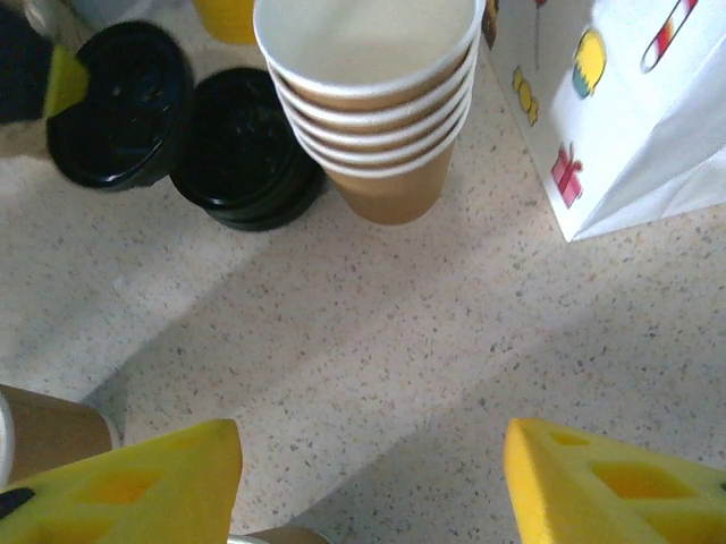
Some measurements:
farther one between the spot at pixel (697, 405) and the white paper bag near (611, 102)	spot at pixel (697, 405)
distance camera to the spot at pixel (38, 108) (millimetres)	203
camera range to the spot at pixel (659, 379) (millimetres)	239
the white paper bag near (611, 102) ↔ the spot at pixel (659, 379) distance (millimetres)	149
